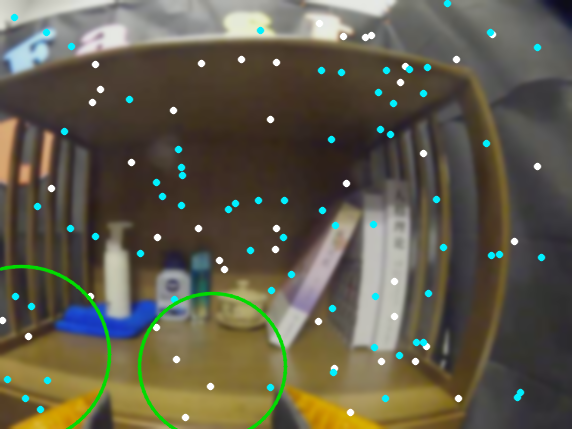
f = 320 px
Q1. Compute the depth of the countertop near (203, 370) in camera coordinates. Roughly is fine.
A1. roughly 32 cm

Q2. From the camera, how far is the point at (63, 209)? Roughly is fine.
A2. roughly 45 cm

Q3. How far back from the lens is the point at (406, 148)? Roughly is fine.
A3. roughly 46 cm

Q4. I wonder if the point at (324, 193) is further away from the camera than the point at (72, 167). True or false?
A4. true

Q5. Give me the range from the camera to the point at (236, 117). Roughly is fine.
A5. roughly 45 cm

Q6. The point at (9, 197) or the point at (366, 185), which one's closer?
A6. the point at (9, 197)

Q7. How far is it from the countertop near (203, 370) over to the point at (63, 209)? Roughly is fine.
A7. roughly 38 cm

